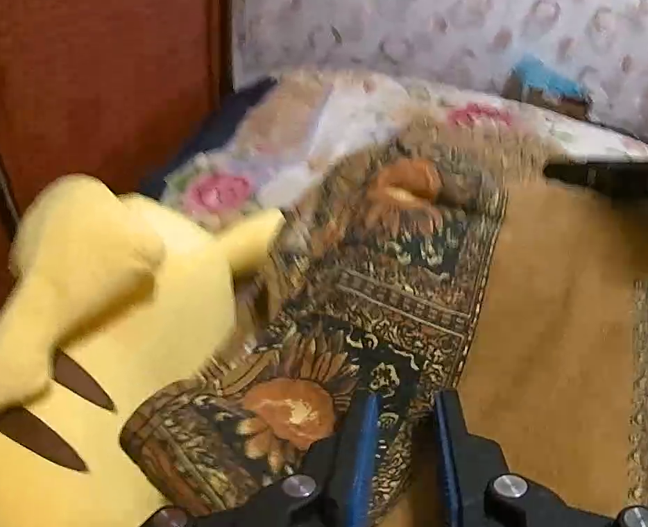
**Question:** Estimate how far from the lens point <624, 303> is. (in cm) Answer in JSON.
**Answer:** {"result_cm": 12.0}

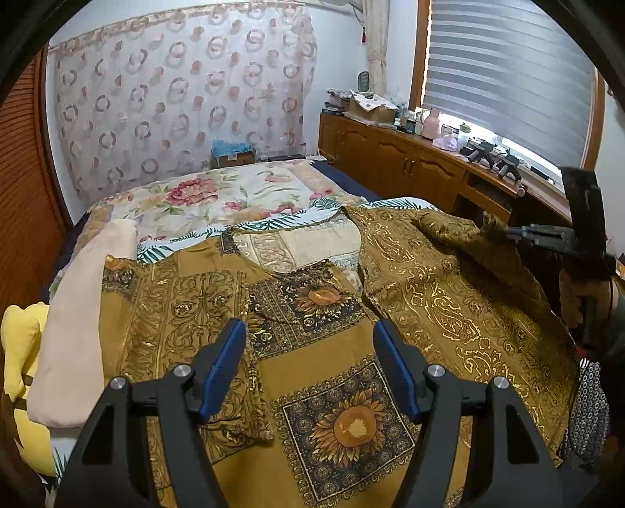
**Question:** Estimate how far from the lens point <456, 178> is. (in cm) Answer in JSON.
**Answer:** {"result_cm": 109.3}

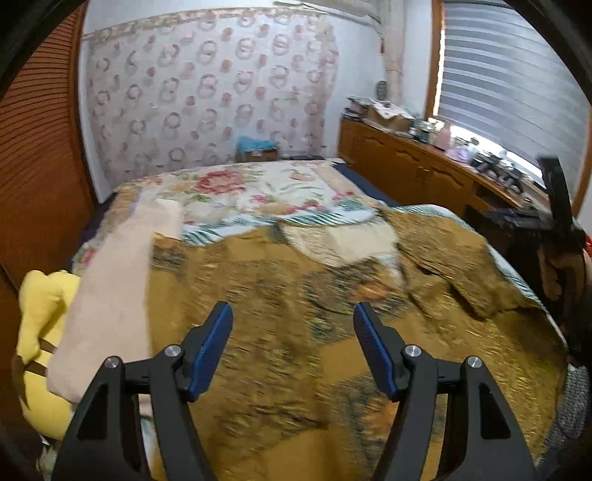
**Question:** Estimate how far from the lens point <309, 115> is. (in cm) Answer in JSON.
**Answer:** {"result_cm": 185.8}

